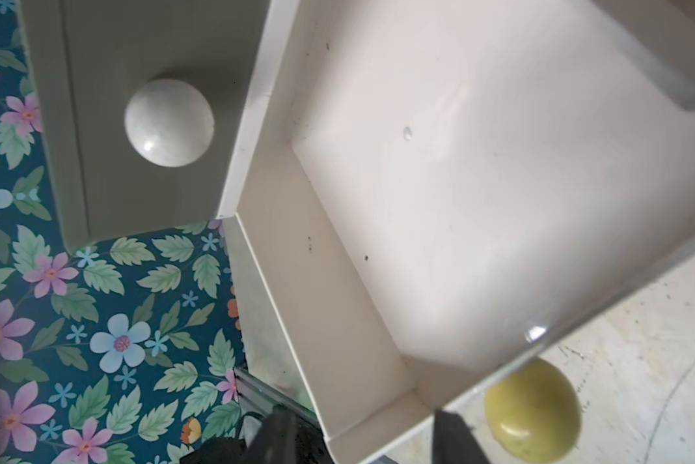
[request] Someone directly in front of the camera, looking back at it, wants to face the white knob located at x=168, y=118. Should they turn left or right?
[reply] Right
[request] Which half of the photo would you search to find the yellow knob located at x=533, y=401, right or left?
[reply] Right
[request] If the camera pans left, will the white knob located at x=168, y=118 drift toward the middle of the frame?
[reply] Yes
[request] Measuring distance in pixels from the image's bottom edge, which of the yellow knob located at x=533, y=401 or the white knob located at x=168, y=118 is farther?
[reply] The white knob
